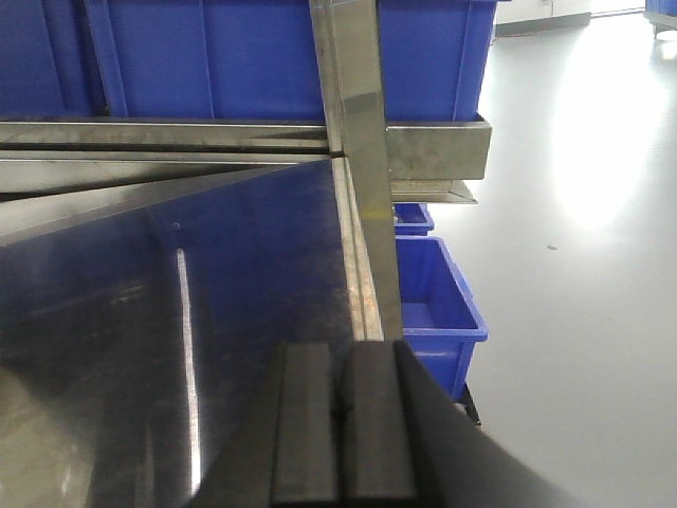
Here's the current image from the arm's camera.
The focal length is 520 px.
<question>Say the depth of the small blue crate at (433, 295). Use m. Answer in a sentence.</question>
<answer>It's 1.57 m away.</answer>
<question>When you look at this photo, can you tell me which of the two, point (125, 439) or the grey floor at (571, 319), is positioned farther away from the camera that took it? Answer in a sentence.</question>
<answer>The grey floor at (571, 319) sits farther back.</answer>
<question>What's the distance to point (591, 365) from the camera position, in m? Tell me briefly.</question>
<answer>1.26 m, roughly.</answer>
